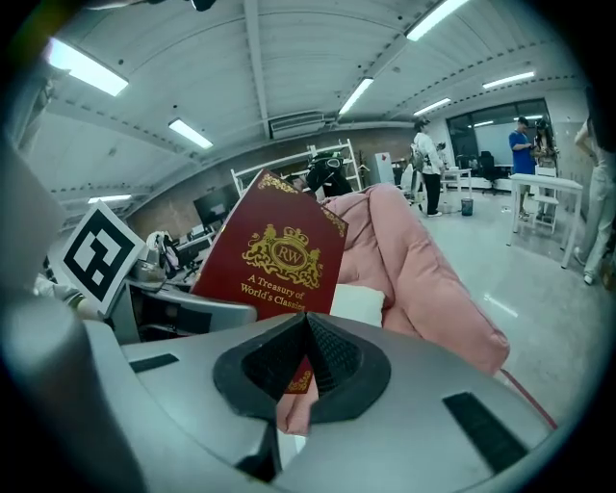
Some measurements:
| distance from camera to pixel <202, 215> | 3.21 m |
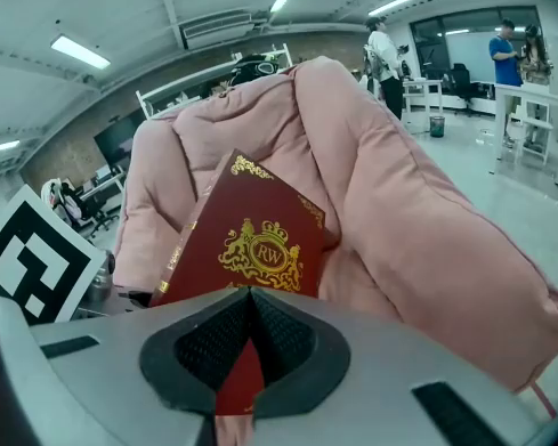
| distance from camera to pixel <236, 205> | 0.17 m |
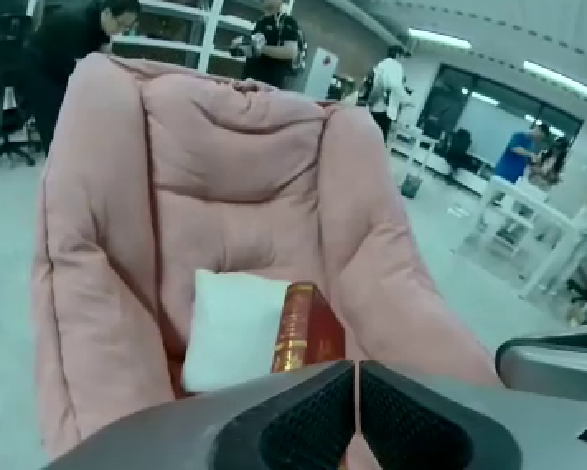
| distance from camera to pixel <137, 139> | 0.37 m |
